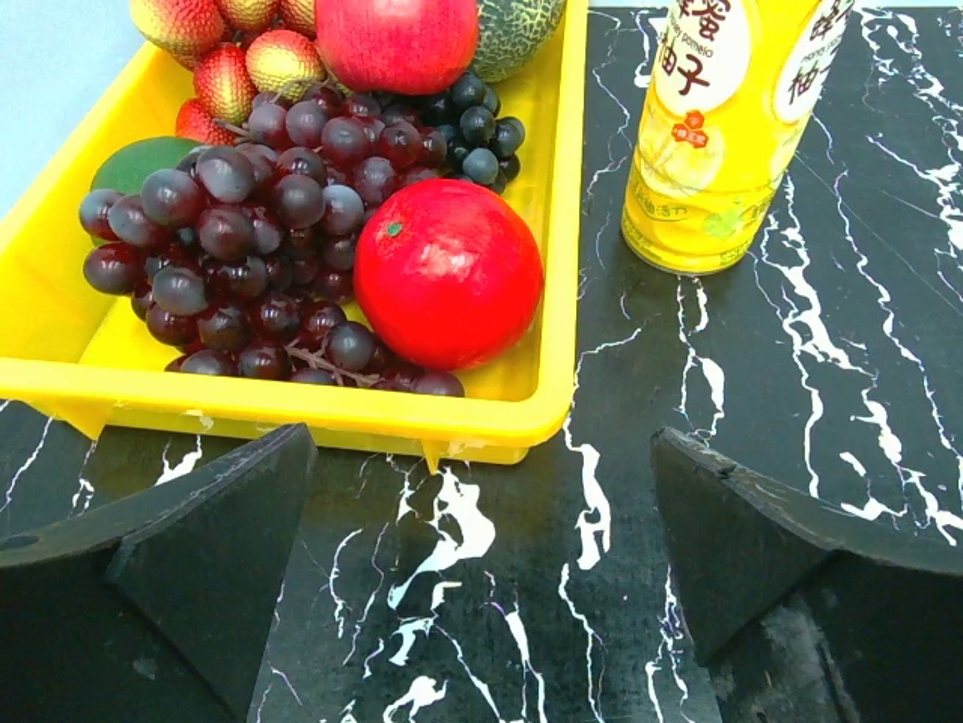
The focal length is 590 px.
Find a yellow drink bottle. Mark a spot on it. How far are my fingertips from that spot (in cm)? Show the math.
Where the fingertips would meet: pixel (476, 443), depth ~ 14.9 cm
Yellow drink bottle: pixel (724, 136), depth ~ 23.0 cm
Forward = object depth - fingertip depth = 23.0 - 14.9 = 8.1 cm
Right of the fingertips ~ 9.7 cm
Down from the fingertips ~ -11.0 cm
Distance = sqrt(forward**2 + right**2 + down**2) = sqrt(8.1**2 + 9.7**2 + (-11.0)**2) = 16.8 cm
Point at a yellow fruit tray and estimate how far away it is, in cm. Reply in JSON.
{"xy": [271, 404], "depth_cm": 19.5}
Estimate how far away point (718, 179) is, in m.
0.247
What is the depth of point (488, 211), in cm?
22.4
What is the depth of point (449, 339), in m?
0.221
